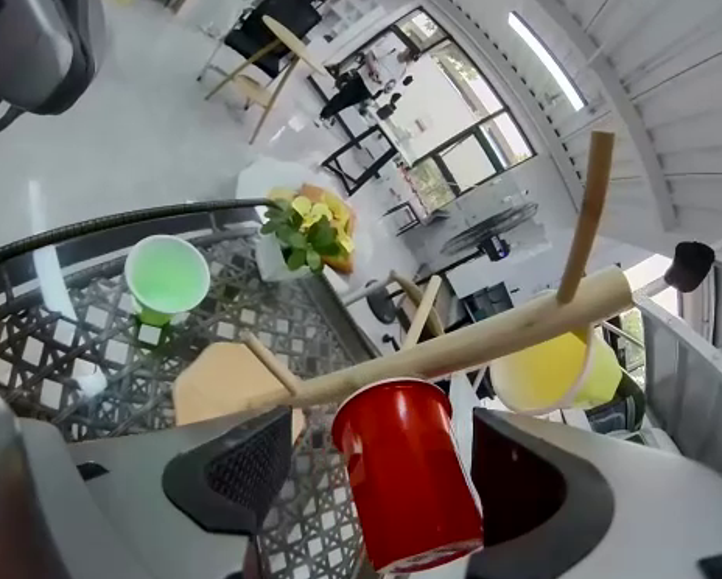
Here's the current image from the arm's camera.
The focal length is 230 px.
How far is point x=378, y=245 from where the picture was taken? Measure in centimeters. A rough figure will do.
About 261 cm from the camera.
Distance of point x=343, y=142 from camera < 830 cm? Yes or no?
Yes
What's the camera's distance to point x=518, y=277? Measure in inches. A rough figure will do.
Point x=518, y=277 sits about 133 in away.
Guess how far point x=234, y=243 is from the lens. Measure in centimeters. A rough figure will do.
Point x=234, y=243 sits about 34 cm away.
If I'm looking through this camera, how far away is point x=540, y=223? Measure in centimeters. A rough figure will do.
About 301 cm from the camera.
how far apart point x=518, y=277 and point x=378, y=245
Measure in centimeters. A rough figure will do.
Around 250 cm.
